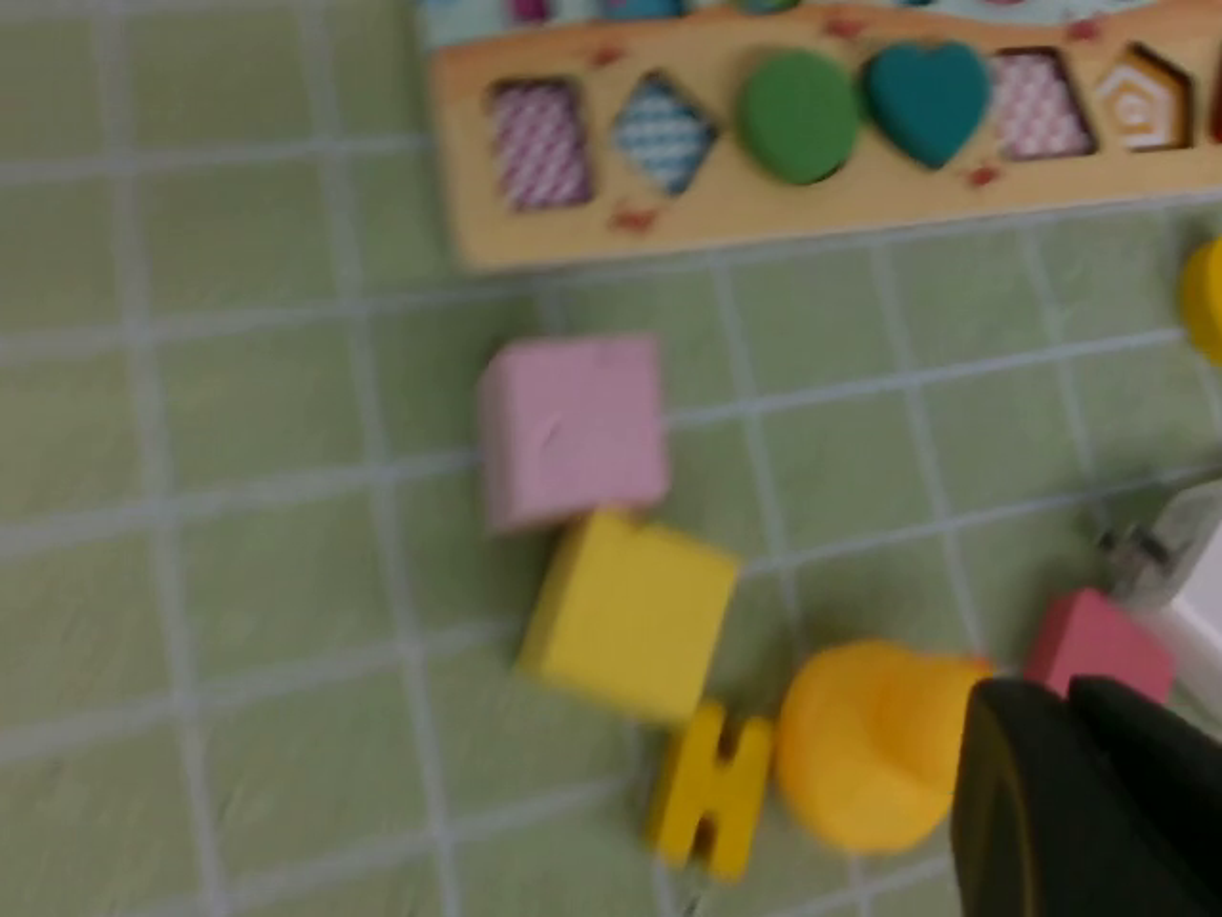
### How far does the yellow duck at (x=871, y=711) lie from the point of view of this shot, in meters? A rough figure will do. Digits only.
0.28

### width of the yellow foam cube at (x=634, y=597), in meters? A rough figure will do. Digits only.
0.04

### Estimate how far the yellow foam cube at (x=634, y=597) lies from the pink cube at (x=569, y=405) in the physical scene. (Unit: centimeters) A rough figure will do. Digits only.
5

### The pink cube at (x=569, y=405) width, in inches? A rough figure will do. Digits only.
2

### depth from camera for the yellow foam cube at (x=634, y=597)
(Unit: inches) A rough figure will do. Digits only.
10

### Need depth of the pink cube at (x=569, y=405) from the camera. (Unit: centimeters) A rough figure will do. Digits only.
26

